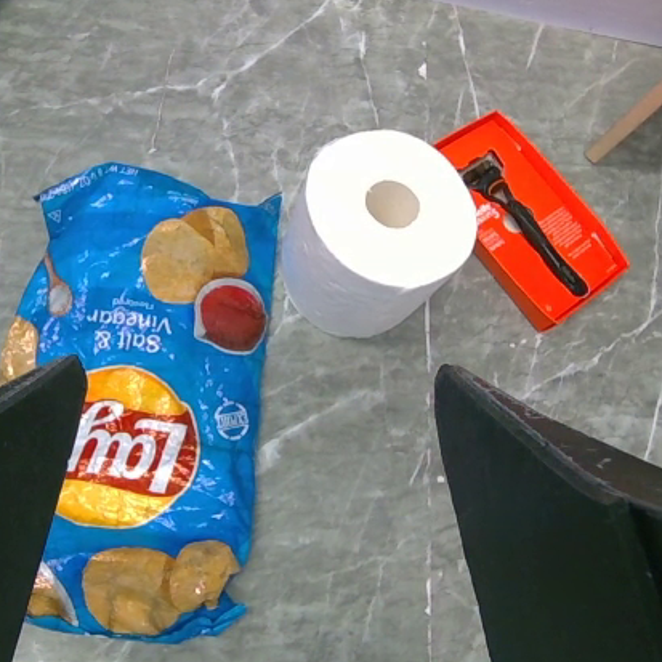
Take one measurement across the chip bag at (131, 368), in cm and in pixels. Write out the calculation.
Physical size: about 28.3 cm
Endpoints: (109, 634), (149, 172)
Size in pixels = sqrt((149 - 109)^2 + (634 - 172)^2) = 464 px
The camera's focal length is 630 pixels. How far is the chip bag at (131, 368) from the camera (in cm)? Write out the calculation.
Depth = focal length * physical size / size in pixels = 630 * 28.3 / 464 = 38.4 cm
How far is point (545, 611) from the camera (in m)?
0.086
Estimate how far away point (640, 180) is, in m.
0.564
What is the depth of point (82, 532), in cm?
35.3
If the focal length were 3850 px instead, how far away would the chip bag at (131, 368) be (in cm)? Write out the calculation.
Depth = focal length * physical size / size in pixels = 3850 * 28.3 / 464 = 234.8 cm
